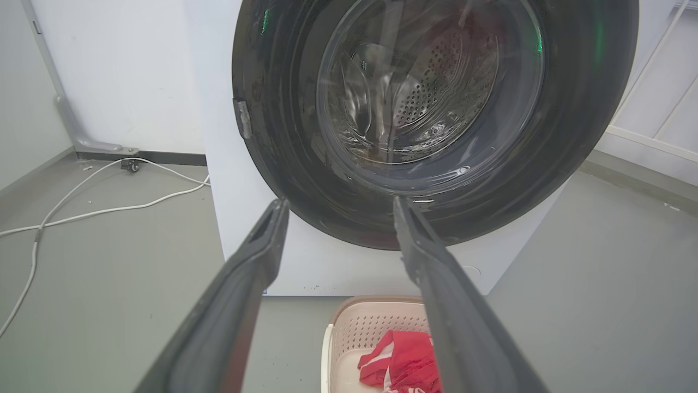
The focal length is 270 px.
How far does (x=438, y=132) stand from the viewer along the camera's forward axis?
0.46m

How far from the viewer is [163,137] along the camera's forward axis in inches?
40.37

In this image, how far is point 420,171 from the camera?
0.47m

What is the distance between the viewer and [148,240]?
29.35 inches

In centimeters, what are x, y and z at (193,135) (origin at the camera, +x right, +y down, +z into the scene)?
(-59.2, -20.3, 102.6)

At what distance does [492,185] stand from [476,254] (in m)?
0.21

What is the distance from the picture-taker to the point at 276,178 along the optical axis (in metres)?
0.39

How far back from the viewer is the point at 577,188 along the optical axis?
1242 millimetres

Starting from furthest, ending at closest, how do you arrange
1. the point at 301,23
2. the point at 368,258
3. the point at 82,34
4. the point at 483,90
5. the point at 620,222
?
the point at 620,222
the point at 82,34
the point at 368,258
the point at 483,90
the point at 301,23

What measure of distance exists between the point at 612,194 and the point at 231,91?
1.68 m

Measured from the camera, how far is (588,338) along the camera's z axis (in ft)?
2.06

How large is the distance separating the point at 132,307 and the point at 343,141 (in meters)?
0.61

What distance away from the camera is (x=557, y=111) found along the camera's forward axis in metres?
0.36

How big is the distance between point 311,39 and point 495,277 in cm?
63.8

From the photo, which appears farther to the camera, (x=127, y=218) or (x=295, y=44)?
(x=127, y=218)

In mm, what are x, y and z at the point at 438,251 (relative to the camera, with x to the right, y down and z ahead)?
(26, 18, 76)

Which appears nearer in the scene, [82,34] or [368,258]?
[368,258]

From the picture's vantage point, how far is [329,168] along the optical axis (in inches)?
16.04

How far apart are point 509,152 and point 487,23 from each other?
7.26 inches

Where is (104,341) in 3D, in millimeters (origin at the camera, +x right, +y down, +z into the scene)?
(-491, 313, 517)

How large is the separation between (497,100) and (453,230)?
0.22m

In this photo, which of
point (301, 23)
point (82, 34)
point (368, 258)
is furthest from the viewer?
point (82, 34)

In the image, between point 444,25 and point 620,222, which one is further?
point 620,222
